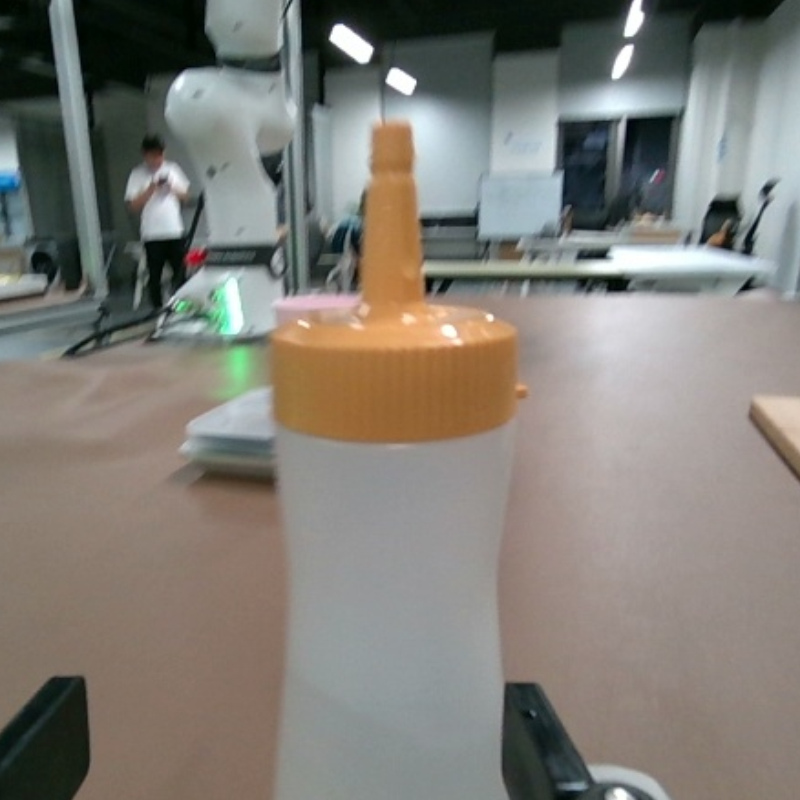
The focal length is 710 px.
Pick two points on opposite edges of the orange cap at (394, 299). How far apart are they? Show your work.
Physical span ~ 6.2 cm
Endpoints: (394, 123), (394, 441)
Span in pixels = 441 - 123 = 318 px
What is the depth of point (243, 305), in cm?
113.8
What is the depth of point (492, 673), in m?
0.157
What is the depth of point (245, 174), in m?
1.072
